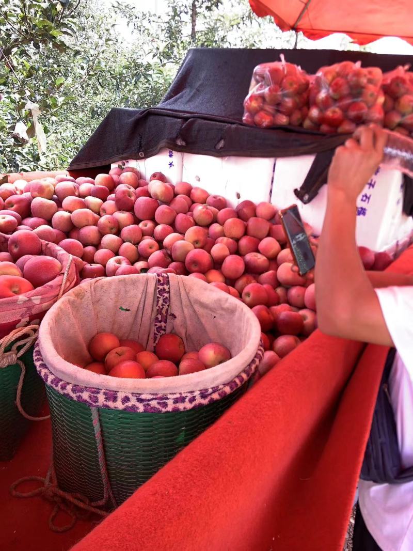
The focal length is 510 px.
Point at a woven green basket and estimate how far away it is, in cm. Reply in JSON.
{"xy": [121, 443], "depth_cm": 85.0}
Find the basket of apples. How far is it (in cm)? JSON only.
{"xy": [140, 375], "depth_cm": 93.1}
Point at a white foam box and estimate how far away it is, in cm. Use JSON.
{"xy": [231, 176], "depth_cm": 158.7}
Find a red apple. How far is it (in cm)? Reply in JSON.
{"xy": [41, 270], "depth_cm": 107.8}
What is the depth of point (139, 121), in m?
1.808
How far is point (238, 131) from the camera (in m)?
1.490
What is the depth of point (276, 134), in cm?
137.3
